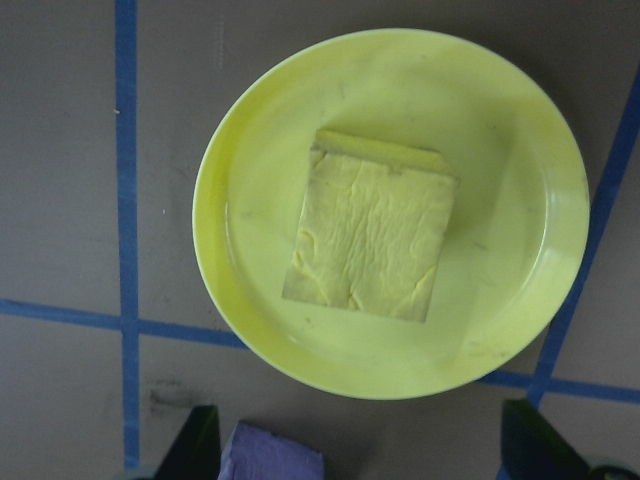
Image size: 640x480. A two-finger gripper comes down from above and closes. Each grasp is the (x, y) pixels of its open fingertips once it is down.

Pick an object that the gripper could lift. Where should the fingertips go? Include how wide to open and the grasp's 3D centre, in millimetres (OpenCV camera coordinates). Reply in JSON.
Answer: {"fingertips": [[278, 201], [453, 231]], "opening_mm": 78, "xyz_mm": [18, -10, 203]}

